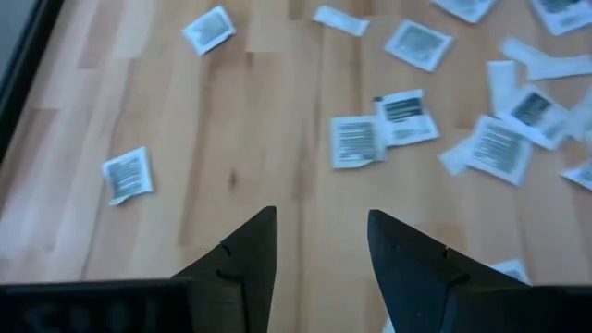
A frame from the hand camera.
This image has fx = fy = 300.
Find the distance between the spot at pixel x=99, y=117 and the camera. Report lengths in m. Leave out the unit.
0.34
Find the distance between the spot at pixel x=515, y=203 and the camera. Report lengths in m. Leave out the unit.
0.26
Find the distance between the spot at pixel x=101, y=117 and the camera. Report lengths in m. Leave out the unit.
0.34
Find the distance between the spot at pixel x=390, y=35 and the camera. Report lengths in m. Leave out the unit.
0.33
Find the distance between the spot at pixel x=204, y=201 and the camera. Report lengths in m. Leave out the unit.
0.30
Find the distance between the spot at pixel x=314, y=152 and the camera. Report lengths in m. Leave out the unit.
0.30
